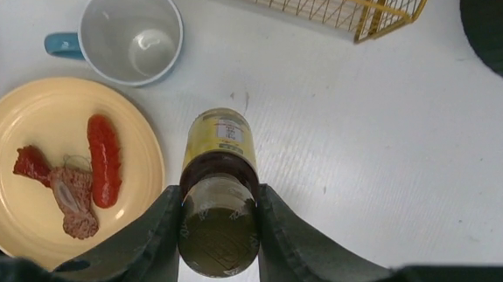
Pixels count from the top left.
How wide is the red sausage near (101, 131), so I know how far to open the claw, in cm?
2.8
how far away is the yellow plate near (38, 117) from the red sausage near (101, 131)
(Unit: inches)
2.9
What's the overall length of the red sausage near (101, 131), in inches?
3.6
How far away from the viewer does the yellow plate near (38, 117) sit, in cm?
38.8
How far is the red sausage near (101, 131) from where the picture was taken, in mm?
371
